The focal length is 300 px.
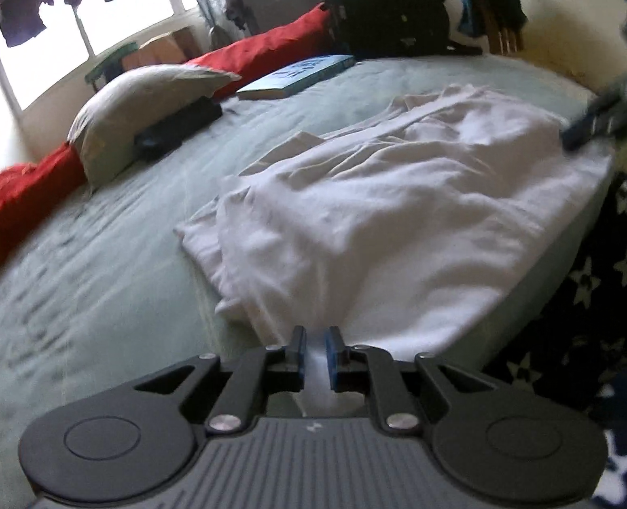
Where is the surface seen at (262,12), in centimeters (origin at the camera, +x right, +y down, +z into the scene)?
(-31.7, -150.5, 141.1)

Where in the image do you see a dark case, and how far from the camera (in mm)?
[175, 127], 556 mm

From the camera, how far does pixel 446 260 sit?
179 millimetres

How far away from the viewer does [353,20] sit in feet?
2.15

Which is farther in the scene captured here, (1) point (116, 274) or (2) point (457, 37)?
(2) point (457, 37)

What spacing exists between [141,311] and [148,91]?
629mm

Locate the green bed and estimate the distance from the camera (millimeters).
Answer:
[94, 273], 284 millimeters

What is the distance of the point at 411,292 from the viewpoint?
170mm

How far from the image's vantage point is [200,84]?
61.1 cm

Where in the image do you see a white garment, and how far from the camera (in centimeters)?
(398, 201), 20.8 centimeters

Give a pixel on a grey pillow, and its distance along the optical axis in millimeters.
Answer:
(135, 99), 570 millimeters

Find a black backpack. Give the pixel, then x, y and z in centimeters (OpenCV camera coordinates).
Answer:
[390, 22], at (21.0, -64.1, 63.1)

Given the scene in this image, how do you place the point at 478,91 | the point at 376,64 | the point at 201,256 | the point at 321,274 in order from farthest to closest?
the point at 376,64 > the point at 478,91 > the point at 201,256 > the point at 321,274

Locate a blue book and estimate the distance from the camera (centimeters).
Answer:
[297, 74], 60.9 centimeters

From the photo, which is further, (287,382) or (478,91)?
(478,91)

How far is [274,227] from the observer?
0.711 ft

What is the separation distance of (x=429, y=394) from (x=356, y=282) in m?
0.11

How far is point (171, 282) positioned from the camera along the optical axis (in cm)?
23.1

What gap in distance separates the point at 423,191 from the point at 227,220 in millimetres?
152

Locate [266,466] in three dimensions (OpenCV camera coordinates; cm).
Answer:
(-0.9, 3.9, 4.6)

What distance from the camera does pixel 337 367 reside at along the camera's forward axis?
0.323ft

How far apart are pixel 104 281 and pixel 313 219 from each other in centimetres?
23.4

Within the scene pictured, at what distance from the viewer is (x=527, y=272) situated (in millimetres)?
163
